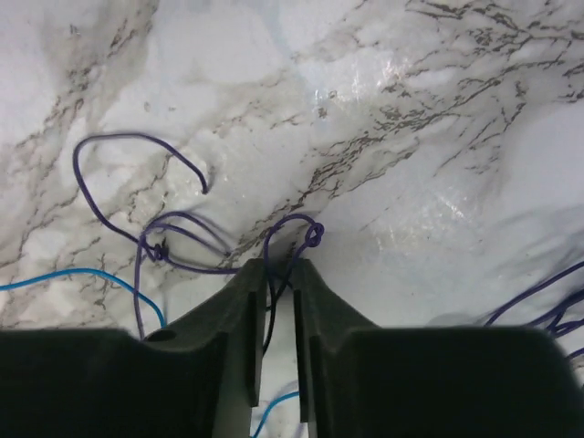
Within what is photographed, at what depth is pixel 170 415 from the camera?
0.045 metres

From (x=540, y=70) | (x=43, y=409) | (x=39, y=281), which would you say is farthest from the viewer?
(x=39, y=281)

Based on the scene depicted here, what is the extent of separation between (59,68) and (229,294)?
11.7cm

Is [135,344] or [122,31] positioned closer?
[135,344]

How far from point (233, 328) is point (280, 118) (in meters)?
0.090

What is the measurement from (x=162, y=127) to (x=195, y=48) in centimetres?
3.3

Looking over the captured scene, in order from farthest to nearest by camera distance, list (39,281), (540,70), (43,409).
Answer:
(39,281), (540,70), (43,409)

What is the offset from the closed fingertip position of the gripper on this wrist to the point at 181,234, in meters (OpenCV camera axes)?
(-0.043, -0.014, 0.005)

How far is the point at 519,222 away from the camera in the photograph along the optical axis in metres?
0.145

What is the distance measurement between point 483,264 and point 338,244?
0.062 meters

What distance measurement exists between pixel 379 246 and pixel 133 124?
0.113 meters

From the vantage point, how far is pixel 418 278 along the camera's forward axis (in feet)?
0.501

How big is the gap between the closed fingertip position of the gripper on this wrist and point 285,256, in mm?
7

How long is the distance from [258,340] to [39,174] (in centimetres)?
12.0

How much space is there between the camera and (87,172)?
5.91 inches

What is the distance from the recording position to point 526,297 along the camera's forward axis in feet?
0.496

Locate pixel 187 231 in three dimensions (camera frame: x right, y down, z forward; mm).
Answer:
(-46, 4, 153)

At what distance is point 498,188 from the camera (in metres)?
0.143

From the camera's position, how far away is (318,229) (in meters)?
0.150

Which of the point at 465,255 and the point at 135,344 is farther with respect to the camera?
the point at 465,255

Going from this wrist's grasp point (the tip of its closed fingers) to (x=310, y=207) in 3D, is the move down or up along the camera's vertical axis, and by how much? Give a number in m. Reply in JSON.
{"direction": "up", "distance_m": 0.025}

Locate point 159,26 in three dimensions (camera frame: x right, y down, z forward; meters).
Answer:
(-0.052, -0.075, 0.136)

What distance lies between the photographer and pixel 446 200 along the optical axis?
0.145m

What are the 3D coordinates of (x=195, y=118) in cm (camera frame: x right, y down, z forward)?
(-3.9, -4.1, 14.3)

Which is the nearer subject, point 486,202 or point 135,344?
point 135,344

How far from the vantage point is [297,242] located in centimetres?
15.2

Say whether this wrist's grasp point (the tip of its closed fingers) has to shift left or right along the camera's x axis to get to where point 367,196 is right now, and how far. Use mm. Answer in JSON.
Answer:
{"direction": "right", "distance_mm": 36}
